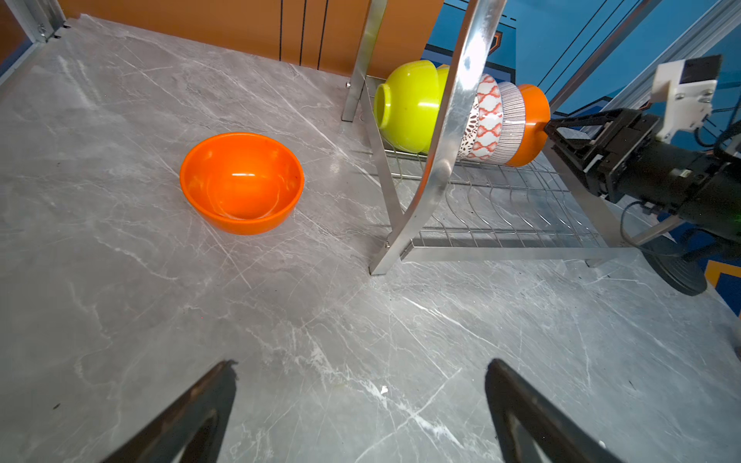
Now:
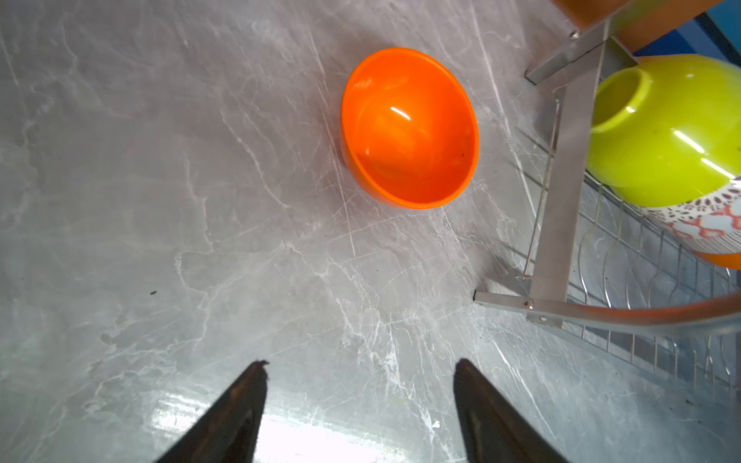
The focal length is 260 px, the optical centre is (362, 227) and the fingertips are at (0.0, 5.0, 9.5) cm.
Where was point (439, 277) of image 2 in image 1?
[334, 271]
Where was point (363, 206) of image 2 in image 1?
[246, 250]
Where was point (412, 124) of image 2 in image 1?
[255, 176]
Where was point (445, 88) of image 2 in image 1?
[263, 145]
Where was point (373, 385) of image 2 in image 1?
[308, 385]
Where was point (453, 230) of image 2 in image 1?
[330, 233]
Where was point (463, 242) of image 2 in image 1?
[343, 238]
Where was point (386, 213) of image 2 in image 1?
[267, 246]
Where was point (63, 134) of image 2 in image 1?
out of view
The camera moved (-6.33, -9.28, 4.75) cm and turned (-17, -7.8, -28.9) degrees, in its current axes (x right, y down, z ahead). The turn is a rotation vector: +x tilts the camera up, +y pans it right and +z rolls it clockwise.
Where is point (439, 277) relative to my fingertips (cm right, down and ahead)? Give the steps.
Same point in image 1: (334, 271)
Lens distortion: small
With the camera's turn undone = (334, 271) rotated by (17, 7.8, 28.9) degrees = (370, 186)
Disparity in y = 186 - 277 = -91 px
Pixels from centre = 186 - 227 = -41 px
Depth = (focal length × move down - pixels from centre × move ahead) / disparity = (260 × (-9.28) - (-41) × 4.75) / (-91) = (-2412.8 - (-194.75)) / (-91) = -2218.05 / (-91) = 24.4 cm
Right of the camera ≈ 7.2 cm
Down from the camera ≈ 4.5 cm
From the fingertips = (right, down, depth) - fingertips = (7.2, 4.5, 24.4) - (0.0, 5.0, 9.5) = (7.2, -0.5, 14.9) cm
If I closed now, would that point be between the fingertips? no
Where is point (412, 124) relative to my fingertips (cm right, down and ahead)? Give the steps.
Same point in image 1: (255, 176)
Lens distortion: small
With the camera's turn undone = (255, 176) rotated by (17, 7.8, 28.9) degrees = (343, 52)
Disparity in y = 52 - 124 = -72 px
Pixels from centre = 52 - 227 = -175 px
Depth = (focal length × move down - pixels from centre × move ahead) / disparity = (260 × (-9.28) - (-175) × 4.75) / (-72) = (-2412.8 - (-831.25)) / (-72) = -1581.55 / (-72) = 22.0 cm
Right of the camera ≈ 4.2 cm
Down from the camera ≈ -8.1 cm
From the fingertips = (right, down, depth) - fingertips = (4.2, -8.1, 22.0) - (0.0, 5.0, 9.5) = (4.2, -13.1, 12.5) cm
If I closed now, would that point be between the fingertips? no
